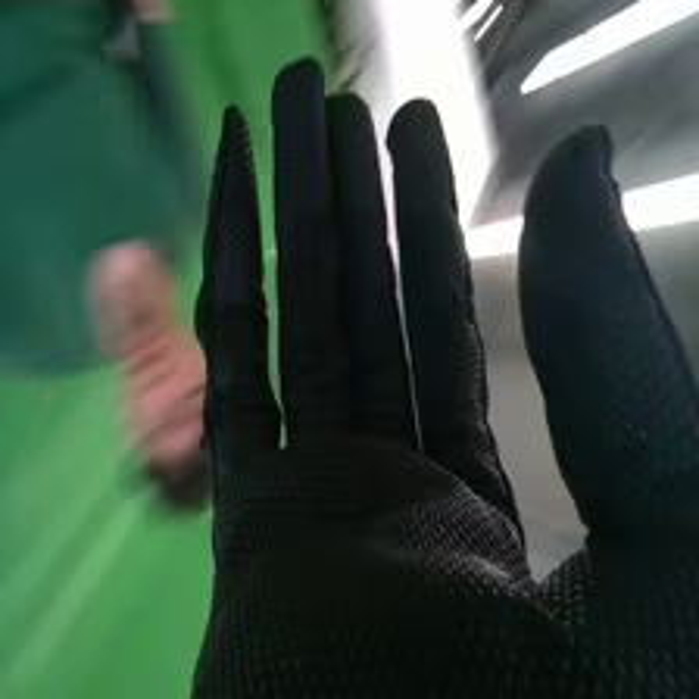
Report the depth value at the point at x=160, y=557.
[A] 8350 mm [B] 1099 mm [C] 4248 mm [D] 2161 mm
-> B
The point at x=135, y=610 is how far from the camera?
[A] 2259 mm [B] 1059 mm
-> B
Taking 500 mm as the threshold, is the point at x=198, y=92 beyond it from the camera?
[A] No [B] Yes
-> B
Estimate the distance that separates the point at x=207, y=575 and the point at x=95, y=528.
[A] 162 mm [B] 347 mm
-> B
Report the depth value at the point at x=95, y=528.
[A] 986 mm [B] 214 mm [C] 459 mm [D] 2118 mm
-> A
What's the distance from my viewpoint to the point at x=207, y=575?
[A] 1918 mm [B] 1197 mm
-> B
